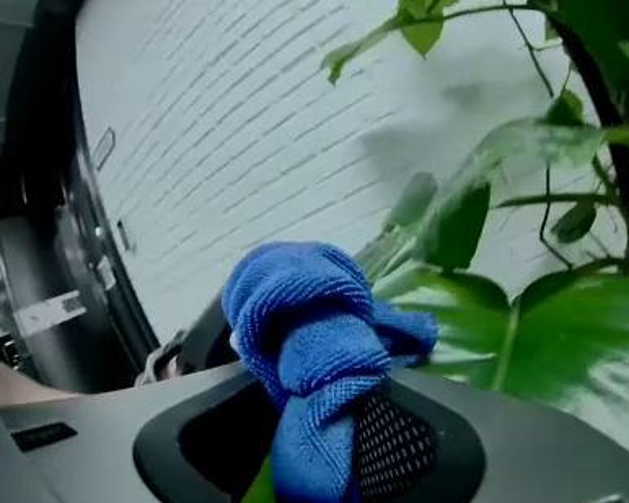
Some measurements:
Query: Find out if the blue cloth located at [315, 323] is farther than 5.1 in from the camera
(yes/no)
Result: no
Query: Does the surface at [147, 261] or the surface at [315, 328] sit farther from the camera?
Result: surface at [147, 261]
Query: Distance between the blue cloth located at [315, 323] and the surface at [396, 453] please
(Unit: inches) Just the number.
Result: 2.0
